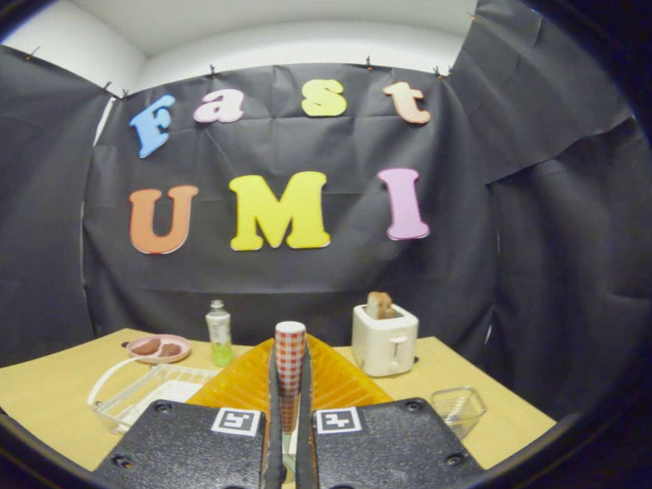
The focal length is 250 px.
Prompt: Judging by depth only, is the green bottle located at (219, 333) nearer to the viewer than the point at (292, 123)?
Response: yes

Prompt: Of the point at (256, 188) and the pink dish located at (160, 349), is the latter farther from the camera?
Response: no

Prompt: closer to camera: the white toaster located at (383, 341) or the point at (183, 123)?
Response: the white toaster located at (383, 341)

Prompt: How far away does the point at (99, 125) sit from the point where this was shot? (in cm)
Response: approximately 68.1 cm

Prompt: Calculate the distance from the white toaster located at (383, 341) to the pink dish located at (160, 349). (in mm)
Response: approximately 601 mm

